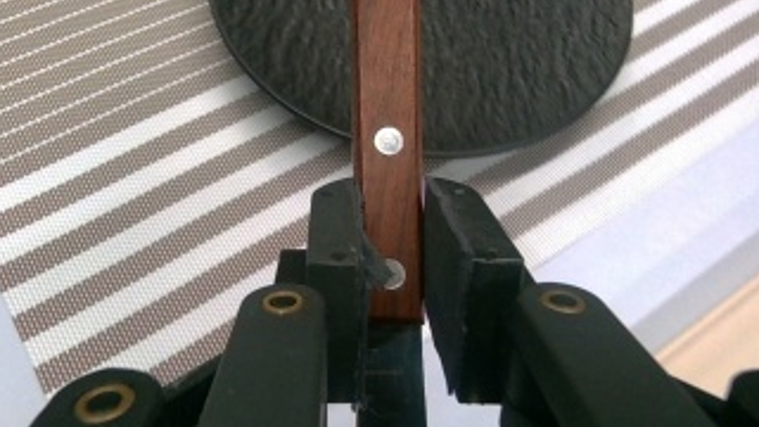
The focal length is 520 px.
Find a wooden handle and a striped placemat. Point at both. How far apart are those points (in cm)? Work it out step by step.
Wooden handle: at (392, 110), depth ≈ 10.0 cm
Striped placemat: at (138, 174), depth ≈ 22.5 cm
Difference across the image ≈ 9.8 cm
Depth difference = 22.5 − 10.0 = 12.5 cm
Total distance = √(difference across the image² + depth difference²) = √(9.8² + 12.5²) = 15.9 cm
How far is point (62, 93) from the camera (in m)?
0.239
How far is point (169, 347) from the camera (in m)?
0.198
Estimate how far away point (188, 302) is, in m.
0.205
